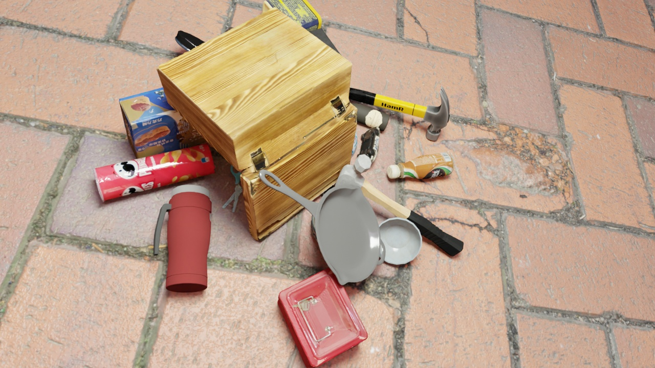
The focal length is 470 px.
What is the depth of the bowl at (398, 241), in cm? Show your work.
Opposite edges: (399, 217), (399, 265)
Real size across the view ~ 10.5 cm
Size in the image = 265 - 217 = 48 px
Depth = focal length * real size / size in the image = 470 * 10.5 / 48 = 102.8 cm
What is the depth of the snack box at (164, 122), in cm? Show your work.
Opposite edges: (134, 153), (202, 137)
Real size across the view ~ 15.0 cm
Size in the image = sqrt((202 - 134)**2 + (153 - 137)**2) = 70 px
Depth = focal length * real size / size in the image = 470 * 15.0 / 70 = 100.7 cm
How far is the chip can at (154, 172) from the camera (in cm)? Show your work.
Opposite edges: (96, 185), (212, 155)
Real size across the view ~ 24.8 cm
Size in the image = sqrt((212 - 96)**2 + (185 - 155)**2) = 120 px
Depth = focal length * real size / size in the image = 470 * 24.8 / 120 = 97.1 cm
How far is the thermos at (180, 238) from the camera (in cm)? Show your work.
Opposite edges: (185, 184), (178, 292)
Real size across the view ~ 21.1 cm
Size in the image = sqrt((185 - 178)**2 + (292 - 184)**2) = 108 px
Depth = focal length * real size / size in the image = 470 * 21.1 / 108 = 91.8 cm
